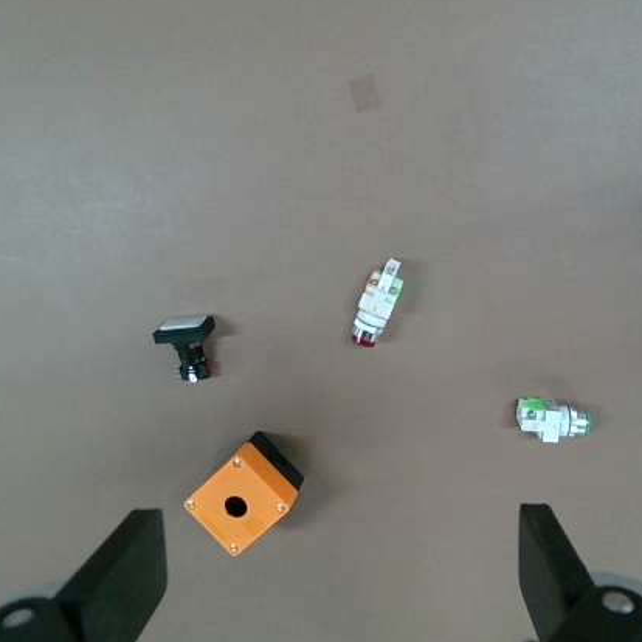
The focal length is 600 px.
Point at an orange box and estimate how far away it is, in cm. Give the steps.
Location: (248, 495)
Opposite edges: (209, 532), (286, 458)
Size in the image = √((286 − 209)² + (532 − 458)²) = 107 px
True size ≈ 9.8 cm
Distance = focal length × true size / size in the image = 600 × 9.8 / 107 = 55.0 cm
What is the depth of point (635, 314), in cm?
55.4
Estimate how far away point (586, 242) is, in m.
0.548
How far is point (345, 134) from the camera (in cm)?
55.5
